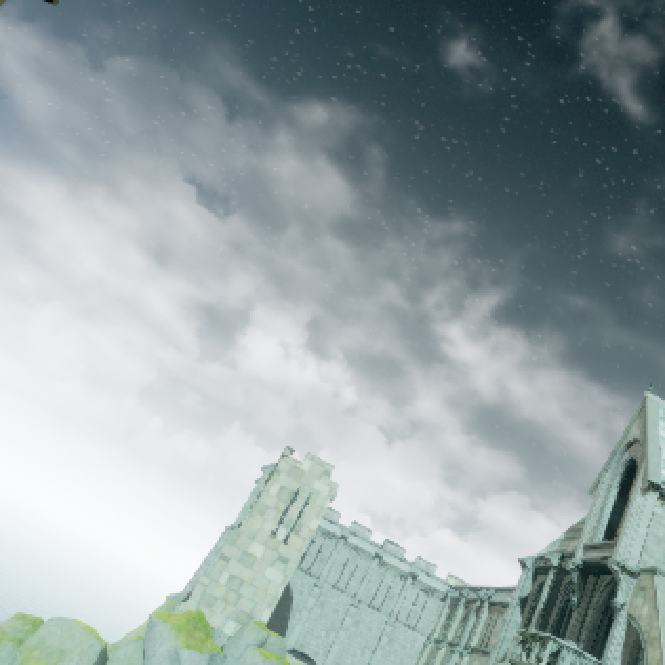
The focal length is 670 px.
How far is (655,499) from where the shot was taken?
29.5 m

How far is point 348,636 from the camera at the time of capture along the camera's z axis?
195 feet

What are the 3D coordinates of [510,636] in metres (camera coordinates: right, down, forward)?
(10.25, 17.21, 36.60)

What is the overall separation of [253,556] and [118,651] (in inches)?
385

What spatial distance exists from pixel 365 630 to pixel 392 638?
2669mm

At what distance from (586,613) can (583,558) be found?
2.53 metres

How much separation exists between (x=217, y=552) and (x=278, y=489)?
740 centimetres

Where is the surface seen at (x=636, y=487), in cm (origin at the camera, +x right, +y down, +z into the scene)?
(1457, 737, 3007)

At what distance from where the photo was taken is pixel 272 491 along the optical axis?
164 feet

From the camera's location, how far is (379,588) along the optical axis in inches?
2422

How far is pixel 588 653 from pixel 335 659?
33953 millimetres

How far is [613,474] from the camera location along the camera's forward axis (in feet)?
109

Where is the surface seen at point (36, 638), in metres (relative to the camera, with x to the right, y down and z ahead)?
(-16.61, 17.80, 41.47)

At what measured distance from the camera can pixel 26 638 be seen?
4259cm

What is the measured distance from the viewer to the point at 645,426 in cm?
3221

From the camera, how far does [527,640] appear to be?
95.7 ft

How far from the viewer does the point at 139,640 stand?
44.2 meters

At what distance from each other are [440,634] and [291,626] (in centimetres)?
1340
